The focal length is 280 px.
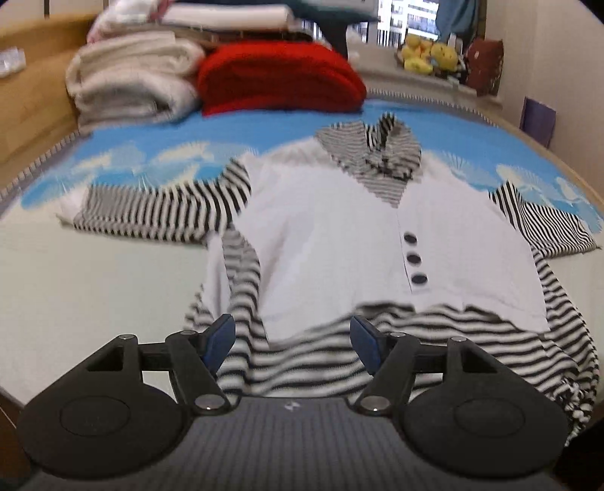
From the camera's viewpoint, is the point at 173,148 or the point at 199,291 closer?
the point at 199,291

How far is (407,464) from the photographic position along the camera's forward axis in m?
0.039

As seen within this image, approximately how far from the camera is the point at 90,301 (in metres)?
0.287

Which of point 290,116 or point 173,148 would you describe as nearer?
point 173,148

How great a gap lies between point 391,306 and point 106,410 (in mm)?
280

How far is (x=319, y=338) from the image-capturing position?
26.4cm

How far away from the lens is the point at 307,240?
0.377 metres

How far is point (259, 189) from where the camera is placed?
0.465 m

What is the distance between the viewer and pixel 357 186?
0.488 meters

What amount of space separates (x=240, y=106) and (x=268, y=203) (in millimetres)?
625

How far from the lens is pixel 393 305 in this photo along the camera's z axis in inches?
11.28

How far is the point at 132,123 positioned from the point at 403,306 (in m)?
1.051

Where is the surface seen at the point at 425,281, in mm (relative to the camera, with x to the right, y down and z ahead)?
(157, 35, 313)

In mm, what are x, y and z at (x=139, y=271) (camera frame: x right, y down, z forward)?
(-204, 24, 330)

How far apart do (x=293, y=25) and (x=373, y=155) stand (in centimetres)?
69.3

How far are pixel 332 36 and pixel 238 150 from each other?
722 millimetres

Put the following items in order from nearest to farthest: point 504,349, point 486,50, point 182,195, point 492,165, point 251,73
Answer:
point 504,349 → point 182,195 → point 492,165 → point 251,73 → point 486,50

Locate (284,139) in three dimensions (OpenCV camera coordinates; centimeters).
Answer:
(-2.8, -29.2, 68.3)

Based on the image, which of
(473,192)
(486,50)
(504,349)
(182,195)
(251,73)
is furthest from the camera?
(486,50)

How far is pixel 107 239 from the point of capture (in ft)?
1.245

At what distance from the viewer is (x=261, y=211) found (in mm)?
423

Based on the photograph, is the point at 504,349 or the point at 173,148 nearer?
the point at 504,349

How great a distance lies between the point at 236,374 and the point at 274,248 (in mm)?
196
